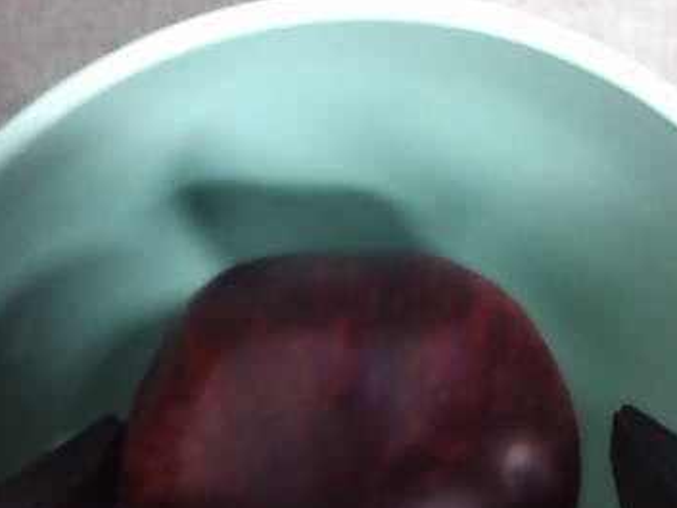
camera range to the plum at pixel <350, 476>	9.4 centimeters
